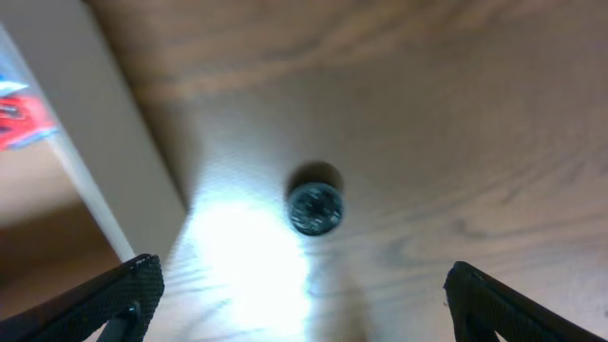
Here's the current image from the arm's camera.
Operator: What's the range from the camera to the spot at (269, 289)? Use cm.
Robot: 31.0
Operator: Work out how far the spot at (405, 97) is from the camera's viewpoint. Use cm.
Robot: 26.7
Operator: Which is the closer of the two, the spot at (534, 197) or the spot at (397, 113)?
Robot: spot at (397, 113)
Operator: Going by depth from the camera, is the spot at (184, 110) the nearer one relative to the spot at (514, 119)? Yes or no?
Robot: yes
Operator: Check: the spot at (509, 145) nearer than 43 cm to camera? Yes or no?
Robot: yes
